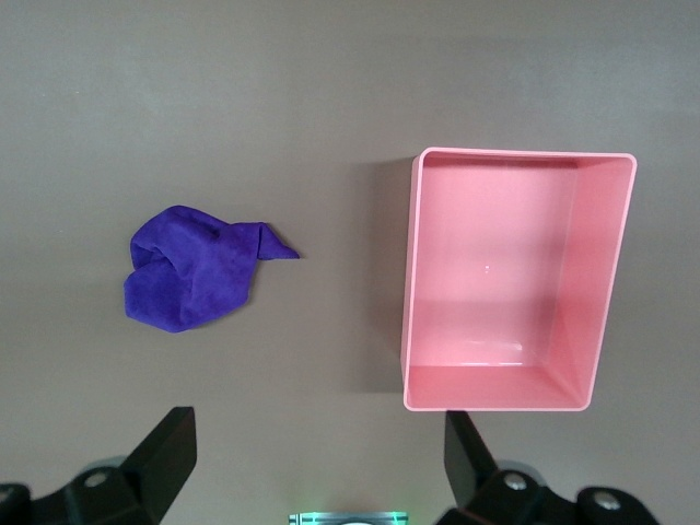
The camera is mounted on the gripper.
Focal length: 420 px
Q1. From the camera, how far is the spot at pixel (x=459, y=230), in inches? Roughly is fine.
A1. 22 inches

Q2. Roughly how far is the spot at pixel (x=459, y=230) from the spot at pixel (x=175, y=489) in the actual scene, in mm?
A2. 492 millimetres

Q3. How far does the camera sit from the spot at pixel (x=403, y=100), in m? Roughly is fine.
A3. 0.53 metres

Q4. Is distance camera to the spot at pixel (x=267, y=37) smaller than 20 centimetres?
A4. No

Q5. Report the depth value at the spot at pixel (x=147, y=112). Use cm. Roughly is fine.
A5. 52 centimetres

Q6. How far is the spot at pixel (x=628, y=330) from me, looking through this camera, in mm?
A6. 616 millimetres

